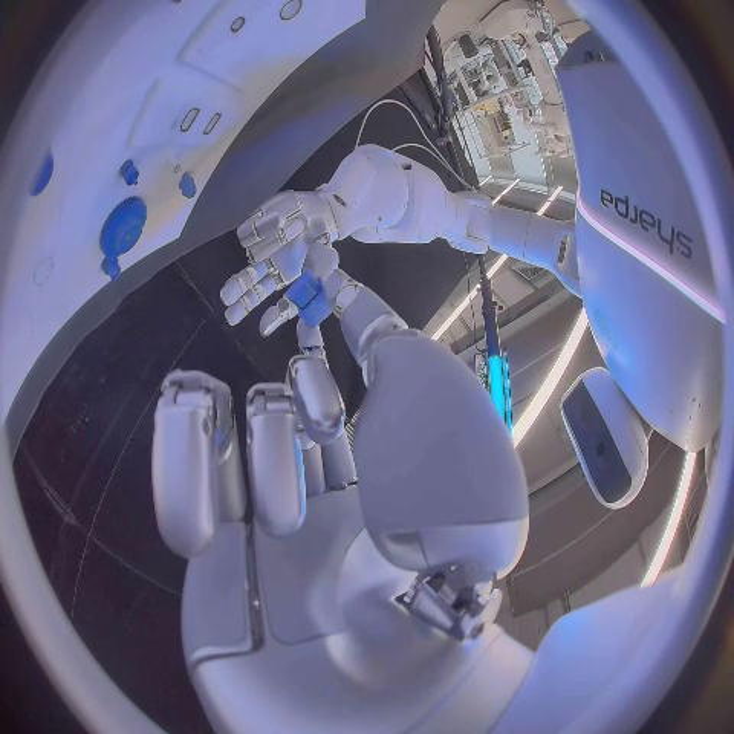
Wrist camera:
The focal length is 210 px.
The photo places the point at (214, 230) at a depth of 391 mm.
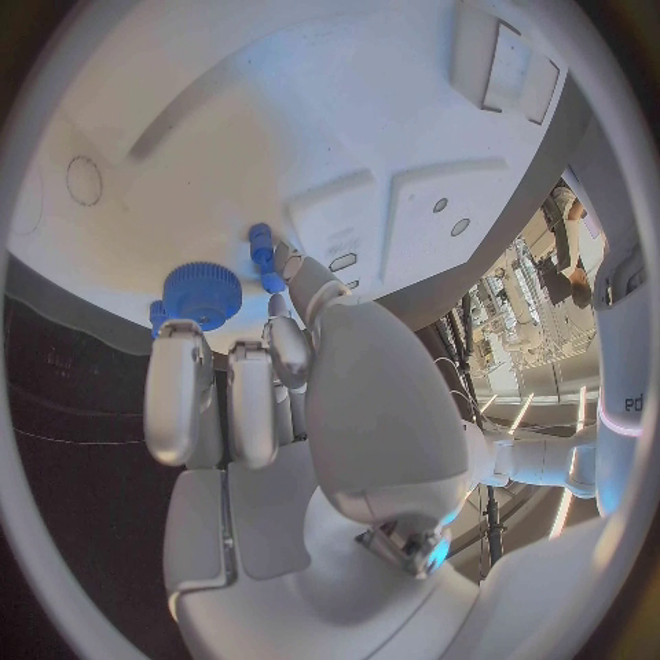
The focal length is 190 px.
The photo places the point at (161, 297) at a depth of 113 mm.
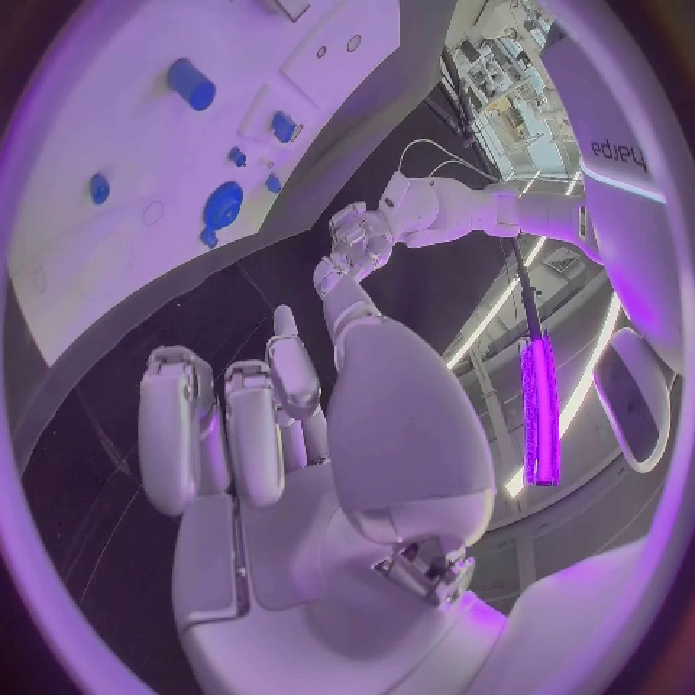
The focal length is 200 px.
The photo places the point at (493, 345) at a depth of 2626 mm.
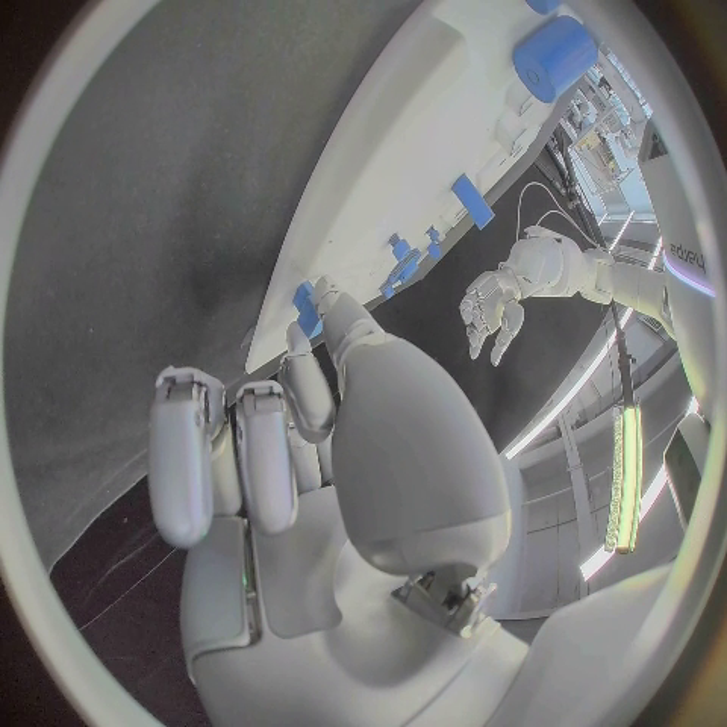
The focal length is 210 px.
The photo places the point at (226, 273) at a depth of 77 mm.
